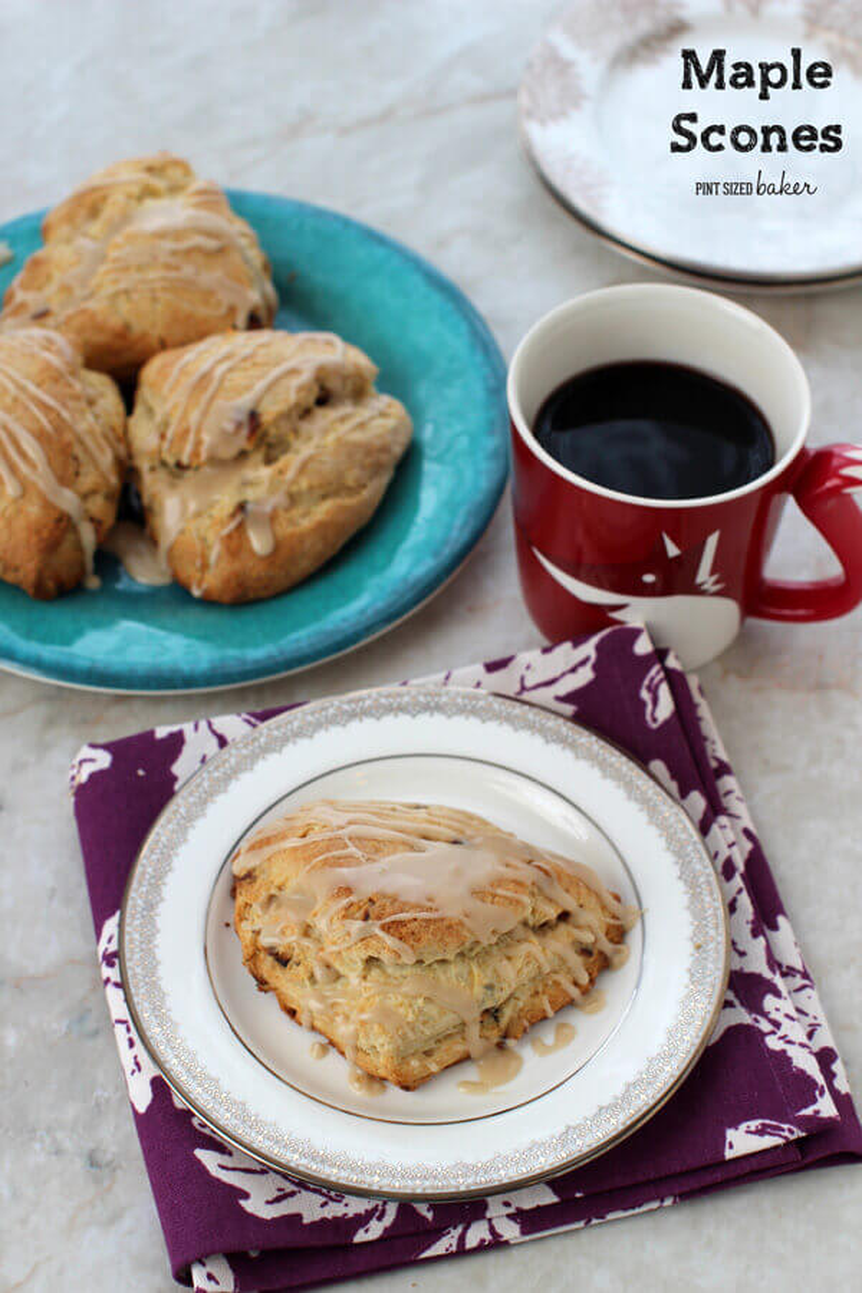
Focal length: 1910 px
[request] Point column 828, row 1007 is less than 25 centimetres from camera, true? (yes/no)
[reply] No.
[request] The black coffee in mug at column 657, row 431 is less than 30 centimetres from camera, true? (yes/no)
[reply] No.
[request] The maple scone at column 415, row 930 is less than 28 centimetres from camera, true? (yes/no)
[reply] No.
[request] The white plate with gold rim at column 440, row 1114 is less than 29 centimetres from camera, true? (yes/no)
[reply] No.
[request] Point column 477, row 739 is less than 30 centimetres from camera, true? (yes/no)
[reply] No.
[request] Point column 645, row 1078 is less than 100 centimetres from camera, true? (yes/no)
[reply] Yes.
